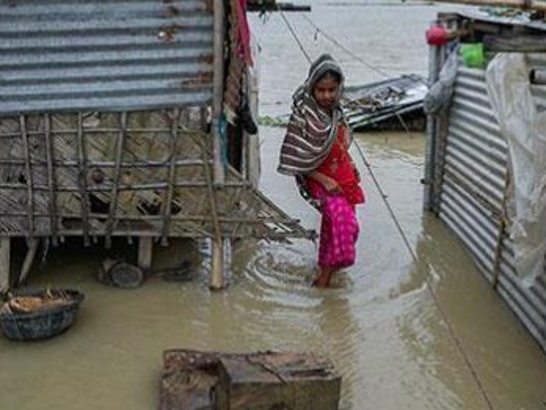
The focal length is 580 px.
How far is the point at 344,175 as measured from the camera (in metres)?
6.15

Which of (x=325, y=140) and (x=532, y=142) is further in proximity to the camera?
(x=325, y=140)

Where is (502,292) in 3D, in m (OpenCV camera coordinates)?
(2.45, 0.93, 6.10)

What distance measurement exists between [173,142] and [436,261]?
141 inches

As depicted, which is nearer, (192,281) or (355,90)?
(192,281)

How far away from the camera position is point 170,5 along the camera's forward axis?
547cm

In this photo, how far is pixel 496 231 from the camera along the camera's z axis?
6.21 m

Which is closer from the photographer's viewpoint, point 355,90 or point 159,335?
point 159,335

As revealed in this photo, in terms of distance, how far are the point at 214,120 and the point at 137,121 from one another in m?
0.76

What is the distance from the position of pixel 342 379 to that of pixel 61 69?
3853 mm

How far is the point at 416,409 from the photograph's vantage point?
4.50 meters

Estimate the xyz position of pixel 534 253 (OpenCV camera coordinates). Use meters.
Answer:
(2.09, 0.39, 4.56)

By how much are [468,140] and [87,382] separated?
497 cm

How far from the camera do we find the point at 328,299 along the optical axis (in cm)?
627

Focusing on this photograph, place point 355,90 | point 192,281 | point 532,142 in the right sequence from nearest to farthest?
point 532,142 < point 192,281 < point 355,90

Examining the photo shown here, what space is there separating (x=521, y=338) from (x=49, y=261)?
5285 mm

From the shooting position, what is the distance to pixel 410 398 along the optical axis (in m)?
4.63

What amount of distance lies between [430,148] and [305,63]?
2510 centimetres

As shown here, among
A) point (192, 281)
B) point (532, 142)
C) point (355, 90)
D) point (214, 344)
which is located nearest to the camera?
point (532, 142)

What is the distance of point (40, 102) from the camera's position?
18.7 ft

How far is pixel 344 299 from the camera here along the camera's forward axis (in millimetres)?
6274

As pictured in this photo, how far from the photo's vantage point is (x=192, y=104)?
576 centimetres

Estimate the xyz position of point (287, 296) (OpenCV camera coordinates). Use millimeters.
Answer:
(170, 978, 6332)
